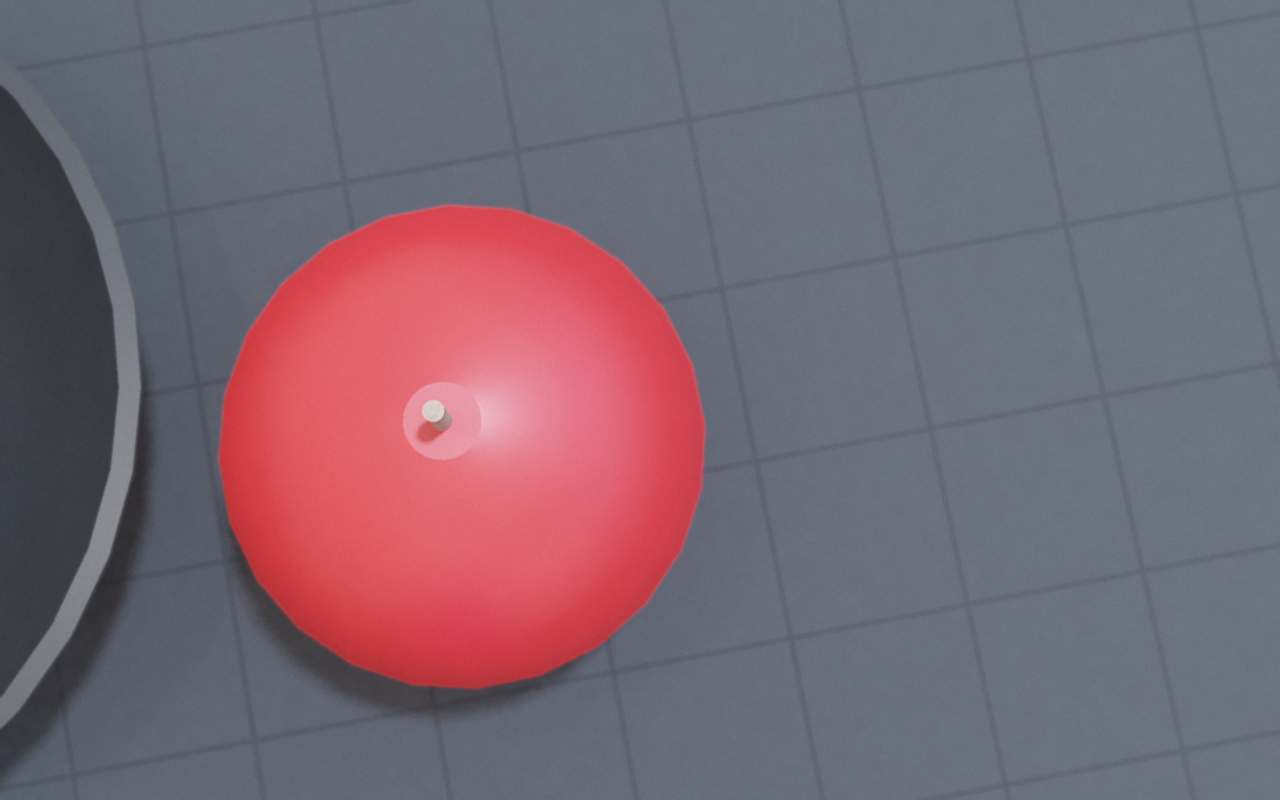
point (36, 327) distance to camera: 266 mm
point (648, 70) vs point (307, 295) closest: point (307, 295)
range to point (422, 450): 214 mm
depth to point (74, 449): 257 mm
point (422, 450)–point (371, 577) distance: 18 mm
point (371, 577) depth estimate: 218 mm
